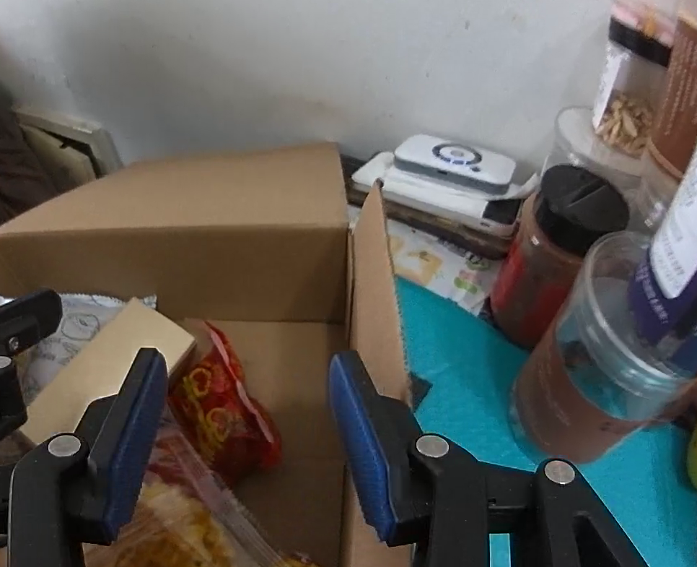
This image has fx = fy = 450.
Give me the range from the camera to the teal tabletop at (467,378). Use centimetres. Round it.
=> 27 centimetres
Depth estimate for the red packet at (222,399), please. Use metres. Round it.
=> 0.21 metres
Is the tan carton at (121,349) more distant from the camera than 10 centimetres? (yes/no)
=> yes
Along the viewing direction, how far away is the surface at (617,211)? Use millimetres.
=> 214 millimetres
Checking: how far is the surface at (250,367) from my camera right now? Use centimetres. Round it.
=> 26 centimetres
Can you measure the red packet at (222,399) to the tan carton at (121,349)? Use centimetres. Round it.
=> 6 centimetres
